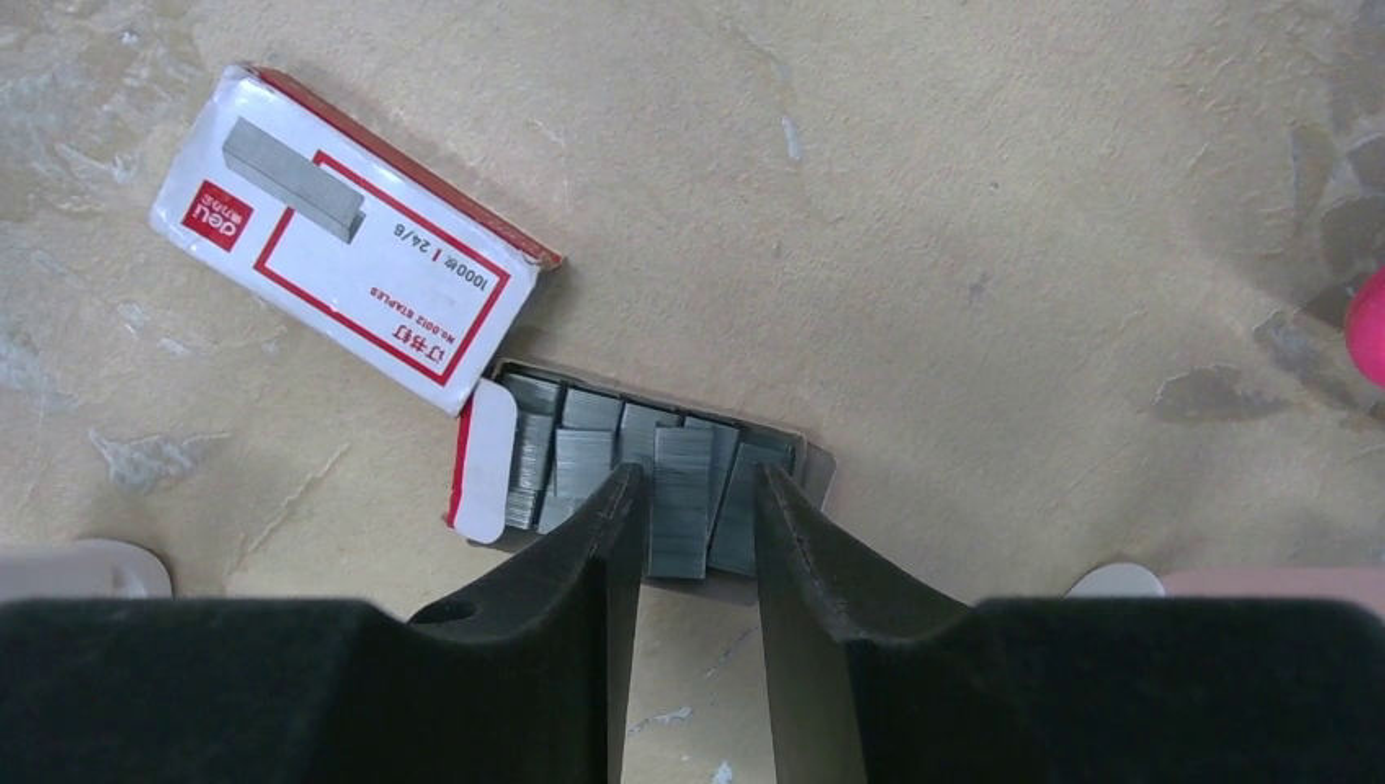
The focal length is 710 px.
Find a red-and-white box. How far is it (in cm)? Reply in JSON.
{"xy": [301, 204], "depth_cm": 13.5}
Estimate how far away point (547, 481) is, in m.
0.153
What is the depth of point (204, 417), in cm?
15.8
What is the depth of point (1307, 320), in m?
0.165
